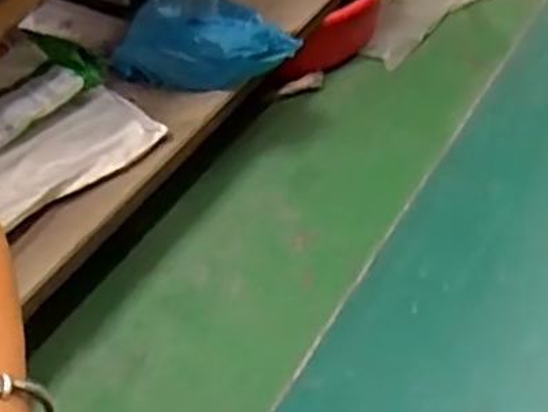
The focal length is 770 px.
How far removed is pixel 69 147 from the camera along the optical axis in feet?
3.690

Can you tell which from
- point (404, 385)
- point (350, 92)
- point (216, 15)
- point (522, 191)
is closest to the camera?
point (404, 385)

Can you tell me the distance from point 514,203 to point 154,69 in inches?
37.64

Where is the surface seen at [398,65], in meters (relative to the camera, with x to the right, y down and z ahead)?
(0.249, -0.280, 1.528)

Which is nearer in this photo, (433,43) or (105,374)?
(105,374)

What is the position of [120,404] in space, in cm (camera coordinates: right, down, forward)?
(-23.6, 30.5, 119.6)

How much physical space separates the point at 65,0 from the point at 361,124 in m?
0.588

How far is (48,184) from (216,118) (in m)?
0.266

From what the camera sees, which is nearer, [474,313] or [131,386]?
[474,313]

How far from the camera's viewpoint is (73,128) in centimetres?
115.8

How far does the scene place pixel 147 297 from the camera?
49.16 inches

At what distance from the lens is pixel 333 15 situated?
138.8cm

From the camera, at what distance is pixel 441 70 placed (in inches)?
58.19

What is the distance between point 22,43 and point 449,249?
93.8 cm

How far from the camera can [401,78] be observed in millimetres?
1494

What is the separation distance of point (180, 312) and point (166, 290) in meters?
0.042

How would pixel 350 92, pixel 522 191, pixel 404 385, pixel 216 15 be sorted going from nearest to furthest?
pixel 404 385 → pixel 522 191 → pixel 216 15 → pixel 350 92

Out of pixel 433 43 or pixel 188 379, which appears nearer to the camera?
pixel 188 379

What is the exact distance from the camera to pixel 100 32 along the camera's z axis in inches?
55.21

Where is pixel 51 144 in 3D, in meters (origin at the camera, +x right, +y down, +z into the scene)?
(-0.325, -0.089, 1.134)

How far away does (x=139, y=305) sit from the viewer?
1.245m

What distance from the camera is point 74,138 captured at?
1142 mm

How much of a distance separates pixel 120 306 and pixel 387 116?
23.49 inches
